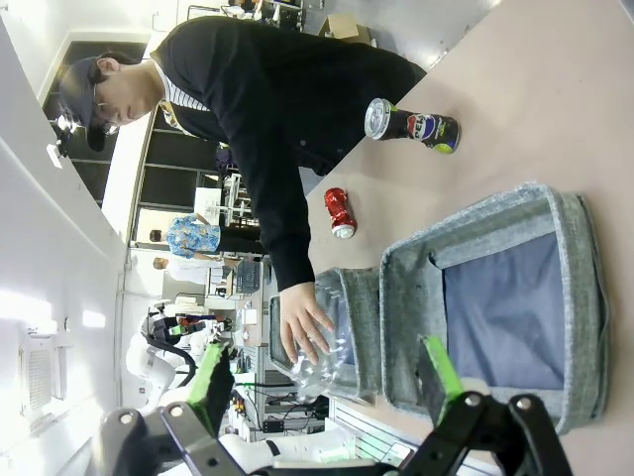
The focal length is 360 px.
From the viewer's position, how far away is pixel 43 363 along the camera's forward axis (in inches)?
90.86

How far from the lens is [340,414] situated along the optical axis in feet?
3.436

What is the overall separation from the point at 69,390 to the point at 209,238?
2.634 metres

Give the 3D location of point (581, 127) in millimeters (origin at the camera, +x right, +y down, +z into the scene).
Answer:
(268, -121, 278)

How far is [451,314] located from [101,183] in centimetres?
565.2

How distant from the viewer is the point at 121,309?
4.984 m

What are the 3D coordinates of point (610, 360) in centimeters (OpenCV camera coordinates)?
(26.6, 10.4, 23.2)

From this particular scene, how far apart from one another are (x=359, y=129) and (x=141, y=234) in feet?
17.441

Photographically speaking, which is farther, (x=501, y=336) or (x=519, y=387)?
(x=501, y=336)

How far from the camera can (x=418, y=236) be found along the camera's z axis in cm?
41.7

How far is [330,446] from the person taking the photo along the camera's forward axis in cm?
95.5

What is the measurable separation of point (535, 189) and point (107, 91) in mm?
797

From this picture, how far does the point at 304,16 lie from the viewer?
370.0cm

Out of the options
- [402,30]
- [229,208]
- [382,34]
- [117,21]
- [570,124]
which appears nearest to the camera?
[570,124]

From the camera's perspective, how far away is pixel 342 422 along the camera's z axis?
40.59 inches

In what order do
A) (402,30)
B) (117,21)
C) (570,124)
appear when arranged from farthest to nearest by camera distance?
1. (117,21)
2. (402,30)
3. (570,124)

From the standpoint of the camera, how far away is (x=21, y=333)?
6.533 feet

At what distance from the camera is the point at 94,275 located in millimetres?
3834

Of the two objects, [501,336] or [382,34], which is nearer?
[501,336]

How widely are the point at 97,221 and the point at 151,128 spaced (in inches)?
84.91

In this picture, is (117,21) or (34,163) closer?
(34,163)

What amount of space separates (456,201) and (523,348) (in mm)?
225

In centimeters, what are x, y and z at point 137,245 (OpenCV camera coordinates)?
(-289.1, -1.0, 521.3)
